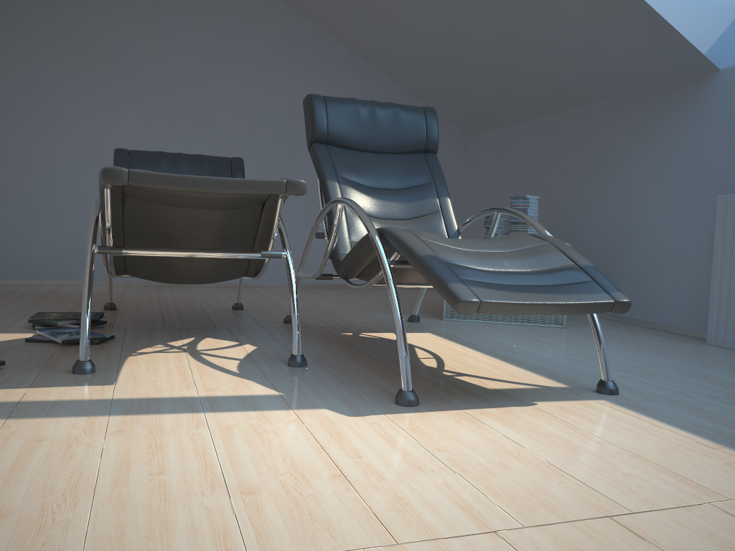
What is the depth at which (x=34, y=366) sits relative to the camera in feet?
7.46

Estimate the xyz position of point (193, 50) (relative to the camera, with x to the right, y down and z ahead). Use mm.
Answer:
(-1461, -1889, 5343)

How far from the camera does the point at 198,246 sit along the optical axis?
2.75 metres

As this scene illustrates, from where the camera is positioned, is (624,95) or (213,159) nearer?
(213,159)

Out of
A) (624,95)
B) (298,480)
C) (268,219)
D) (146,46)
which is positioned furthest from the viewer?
(146,46)

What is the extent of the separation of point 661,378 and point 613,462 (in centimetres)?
113

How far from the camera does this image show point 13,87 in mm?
4933

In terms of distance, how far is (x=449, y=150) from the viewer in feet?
20.3

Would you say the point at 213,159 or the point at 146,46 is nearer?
the point at 213,159

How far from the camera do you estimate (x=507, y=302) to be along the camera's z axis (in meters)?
1.87

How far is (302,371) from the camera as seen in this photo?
2379mm

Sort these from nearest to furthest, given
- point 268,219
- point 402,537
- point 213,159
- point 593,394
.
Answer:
point 402,537
point 593,394
point 268,219
point 213,159

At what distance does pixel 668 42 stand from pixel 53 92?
174 inches

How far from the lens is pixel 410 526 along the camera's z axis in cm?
115

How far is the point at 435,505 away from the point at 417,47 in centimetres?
446

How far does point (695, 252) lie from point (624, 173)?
31.2 inches

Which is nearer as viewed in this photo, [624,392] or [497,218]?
[624,392]

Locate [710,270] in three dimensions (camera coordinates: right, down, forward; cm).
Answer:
(192, -3, 356)

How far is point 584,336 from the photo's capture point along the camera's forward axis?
3.54 metres

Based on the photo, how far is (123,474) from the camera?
4.38ft

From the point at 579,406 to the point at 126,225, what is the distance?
187cm

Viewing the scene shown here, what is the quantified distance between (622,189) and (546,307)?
105 inches

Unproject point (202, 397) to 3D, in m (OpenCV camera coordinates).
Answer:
(-0.51, 0.38, 1.96)
